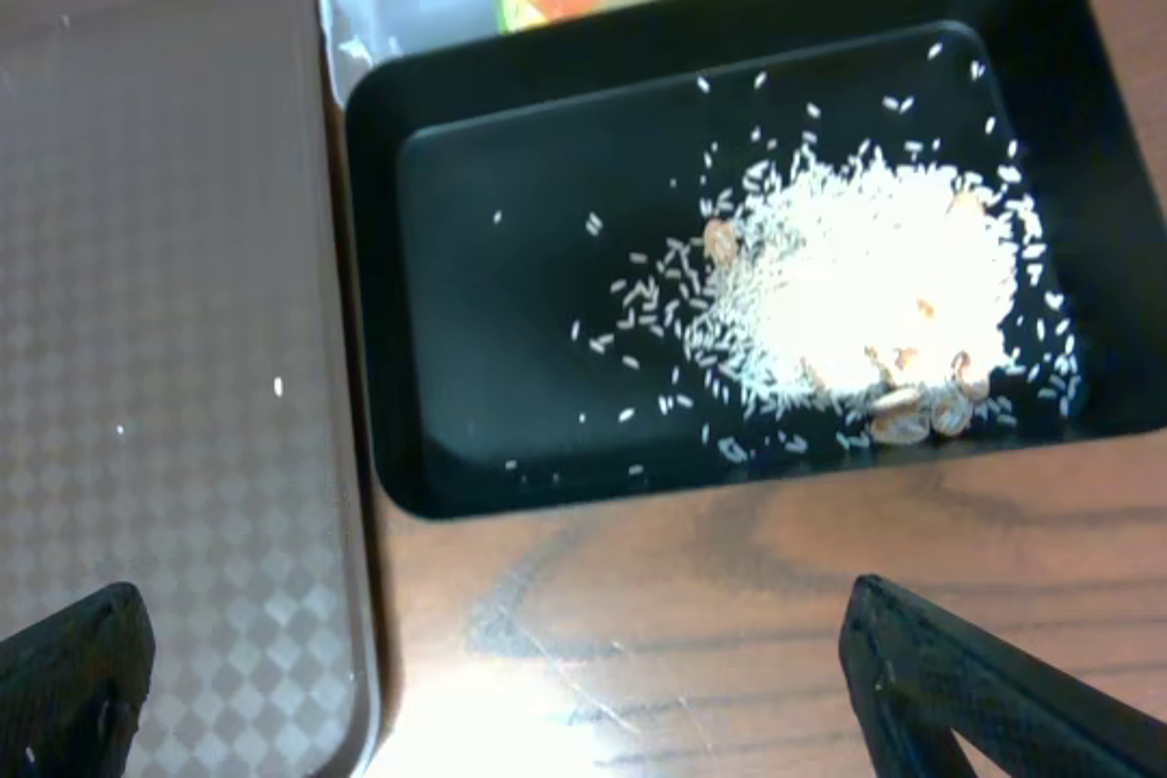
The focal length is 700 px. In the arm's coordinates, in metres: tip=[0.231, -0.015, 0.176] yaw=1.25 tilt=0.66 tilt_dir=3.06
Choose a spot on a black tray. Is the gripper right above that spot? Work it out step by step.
Black tray: pixel (539, 128)
Spot straight below the gripper: (569, 575)
Gap right in the image ≈ -0.010 m
Gap up in the image ≈ 0.192 m
Image right, in the arm's axes = (cos(yaw), sin(yaw)) = (cos(1.25), sin(1.25)) = (0.315, 0.949)
Image up, in the arm's axes = (-sin(yaw), cos(yaw)) = (-0.949, 0.315)
Move = gap right × image right + gap up × image up = -0.010 × (0.315, 0.949) + 0.192 × (-0.949, 0.315) = (-0.185, 0.051) m
New position = tip + move = (0.231, -0.015) + (-0.185, 0.051) = (0.046, 0.036) m
Length of the move = √((-0.185)² + 0.051²) = 0.192 m
Lined up (within 0.02 m)? 0.192 ≥ 0.02, so no
